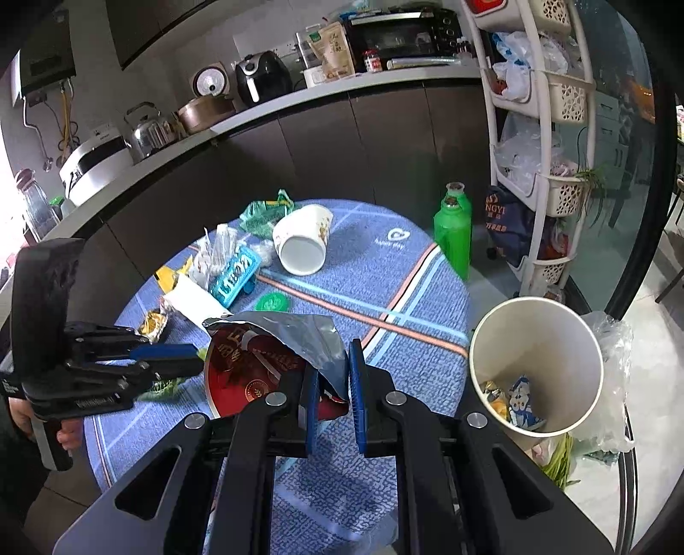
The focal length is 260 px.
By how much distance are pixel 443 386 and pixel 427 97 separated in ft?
3.529

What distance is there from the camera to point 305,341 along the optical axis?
11.0 cm

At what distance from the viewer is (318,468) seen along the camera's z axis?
14.8 cm

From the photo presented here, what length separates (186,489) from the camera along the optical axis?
41 mm

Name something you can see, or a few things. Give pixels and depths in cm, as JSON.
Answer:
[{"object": "red snack bag", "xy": [252, 372], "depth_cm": 12.9}, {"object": "blue mat", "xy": [385, 273], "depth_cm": 27.4}]

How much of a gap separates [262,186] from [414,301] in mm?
1107

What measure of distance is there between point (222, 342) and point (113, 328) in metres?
0.150

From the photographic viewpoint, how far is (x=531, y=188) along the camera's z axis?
1.891ft

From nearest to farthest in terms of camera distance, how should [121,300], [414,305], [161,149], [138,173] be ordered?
1. [414,305]
2. [121,300]
3. [138,173]
4. [161,149]

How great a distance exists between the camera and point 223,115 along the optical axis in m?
1.016

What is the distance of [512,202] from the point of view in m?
0.703

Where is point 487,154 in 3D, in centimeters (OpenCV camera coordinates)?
(67.5, -58.7, 91.2)

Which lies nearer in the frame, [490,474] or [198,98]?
[490,474]

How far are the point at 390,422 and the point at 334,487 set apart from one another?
11.2cm

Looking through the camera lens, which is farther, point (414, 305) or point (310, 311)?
point (310, 311)

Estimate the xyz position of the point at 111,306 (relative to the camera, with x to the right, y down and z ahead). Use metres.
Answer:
(-0.592, 0.051, 0.508)

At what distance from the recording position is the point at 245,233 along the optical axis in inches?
18.10

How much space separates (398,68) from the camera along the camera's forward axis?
2.495 feet
